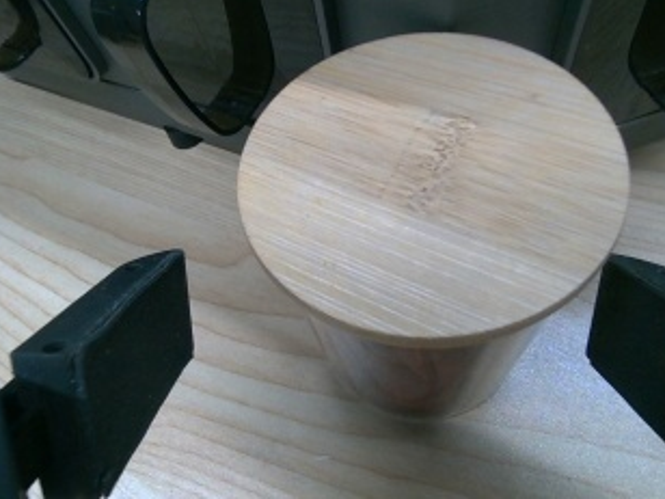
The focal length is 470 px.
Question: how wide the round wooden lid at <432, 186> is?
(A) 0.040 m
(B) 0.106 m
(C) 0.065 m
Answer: (C)

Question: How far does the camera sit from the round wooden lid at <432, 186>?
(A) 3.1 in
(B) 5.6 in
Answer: (A)

